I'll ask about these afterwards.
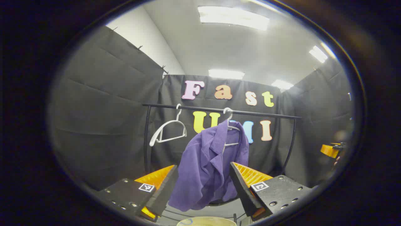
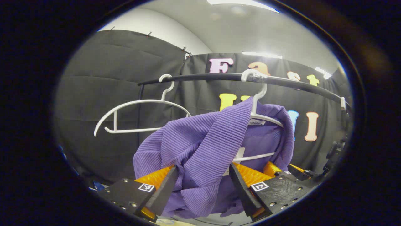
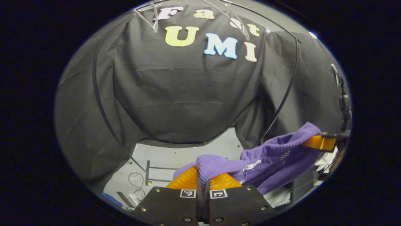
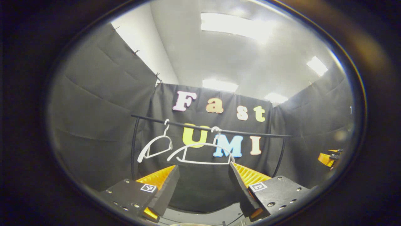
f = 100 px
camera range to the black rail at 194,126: 1.7 ft.
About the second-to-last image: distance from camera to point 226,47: 2.6 ft.
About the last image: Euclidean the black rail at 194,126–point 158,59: 7.3 ft.
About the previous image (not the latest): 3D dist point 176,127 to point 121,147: 2.3 ft.
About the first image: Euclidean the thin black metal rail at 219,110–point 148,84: 3.8 ft.
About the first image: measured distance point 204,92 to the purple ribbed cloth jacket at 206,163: 4.0 ft.
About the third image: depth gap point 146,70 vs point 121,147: 1.0 ft.
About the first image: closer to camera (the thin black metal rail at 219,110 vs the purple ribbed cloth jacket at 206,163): The purple ribbed cloth jacket.
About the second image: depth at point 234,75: 0.6 ft.
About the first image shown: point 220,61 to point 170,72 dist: 5.2 ft.
